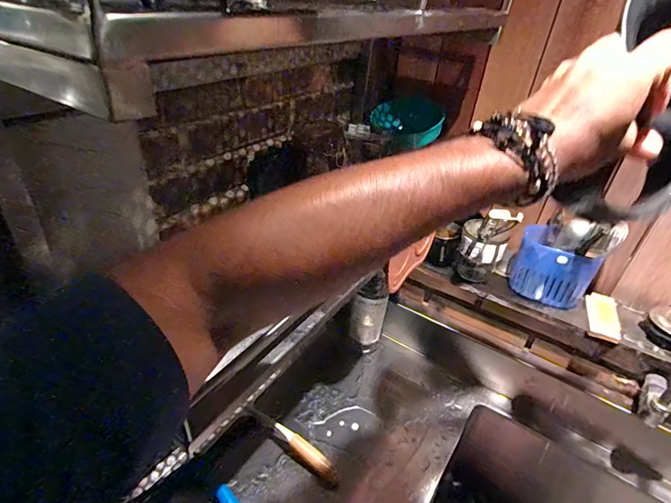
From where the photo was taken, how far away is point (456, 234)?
848mm

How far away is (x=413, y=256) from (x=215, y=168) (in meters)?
0.35

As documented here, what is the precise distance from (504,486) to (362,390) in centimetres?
39.7

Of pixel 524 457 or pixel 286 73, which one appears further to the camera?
pixel 524 457

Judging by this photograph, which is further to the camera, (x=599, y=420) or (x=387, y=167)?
(x=599, y=420)

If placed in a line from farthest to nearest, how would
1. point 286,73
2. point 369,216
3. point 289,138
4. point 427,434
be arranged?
point 427,434 → point 289,138 → point 286,73 → point 369,216

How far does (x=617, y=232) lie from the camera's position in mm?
694

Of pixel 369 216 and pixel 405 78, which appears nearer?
pixel 369 216

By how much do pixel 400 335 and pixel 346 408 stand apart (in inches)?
9.28

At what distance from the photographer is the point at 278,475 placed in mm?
707

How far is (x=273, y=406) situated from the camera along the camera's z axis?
2.715ft

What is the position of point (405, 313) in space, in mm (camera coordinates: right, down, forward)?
(168, 152, 983)

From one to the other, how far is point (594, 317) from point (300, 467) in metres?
0.60

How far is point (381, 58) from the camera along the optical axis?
797 mm

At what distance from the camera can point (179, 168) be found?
1.741ft

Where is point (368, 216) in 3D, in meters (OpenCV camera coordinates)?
(0.019, -0.021, 0.239)

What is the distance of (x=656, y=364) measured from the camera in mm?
703

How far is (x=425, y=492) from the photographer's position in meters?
0.71

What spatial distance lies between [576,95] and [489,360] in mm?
745

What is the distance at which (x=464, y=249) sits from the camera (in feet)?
2.65

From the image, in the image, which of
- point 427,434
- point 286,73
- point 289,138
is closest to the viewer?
point 286,73

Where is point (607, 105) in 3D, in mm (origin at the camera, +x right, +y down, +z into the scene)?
(176, -95, 269)

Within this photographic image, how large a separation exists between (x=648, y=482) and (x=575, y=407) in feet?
0.53
